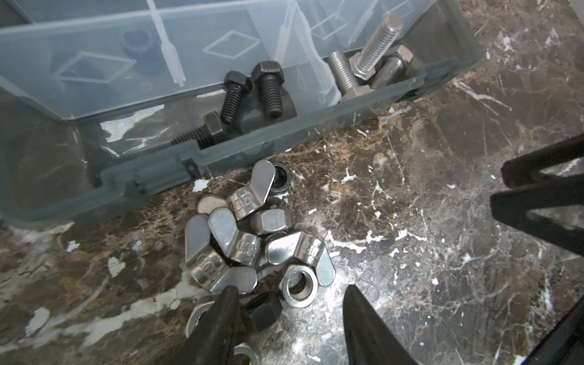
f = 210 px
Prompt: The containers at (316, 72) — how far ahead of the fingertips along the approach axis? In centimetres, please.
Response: 7.2

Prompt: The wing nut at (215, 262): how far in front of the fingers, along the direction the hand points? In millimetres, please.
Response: 24

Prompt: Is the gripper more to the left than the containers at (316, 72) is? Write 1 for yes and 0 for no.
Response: 1

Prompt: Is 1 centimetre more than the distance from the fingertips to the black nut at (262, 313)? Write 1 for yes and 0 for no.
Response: 0

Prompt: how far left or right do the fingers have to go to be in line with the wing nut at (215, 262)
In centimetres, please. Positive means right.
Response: -4.1

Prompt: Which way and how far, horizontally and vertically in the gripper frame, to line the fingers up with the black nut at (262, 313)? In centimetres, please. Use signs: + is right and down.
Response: -1.4, 2.4

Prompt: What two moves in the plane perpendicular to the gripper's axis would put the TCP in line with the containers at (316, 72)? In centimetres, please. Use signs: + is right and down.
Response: 1.7, -8.8

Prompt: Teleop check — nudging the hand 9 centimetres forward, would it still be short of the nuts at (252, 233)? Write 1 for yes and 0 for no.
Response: 0

